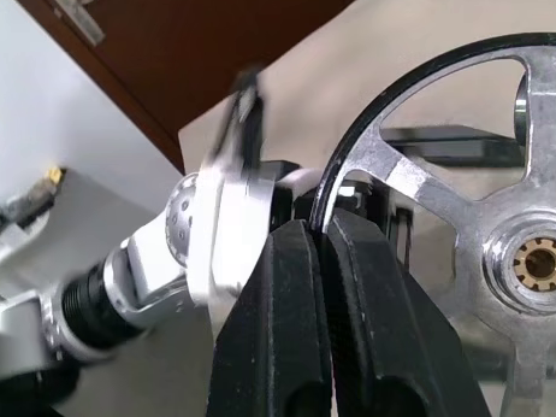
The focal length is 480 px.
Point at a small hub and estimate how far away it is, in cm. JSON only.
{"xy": [543, 259], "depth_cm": 9.6}
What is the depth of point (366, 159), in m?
0.097
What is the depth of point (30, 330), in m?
0.324
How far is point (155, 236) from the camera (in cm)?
28.9
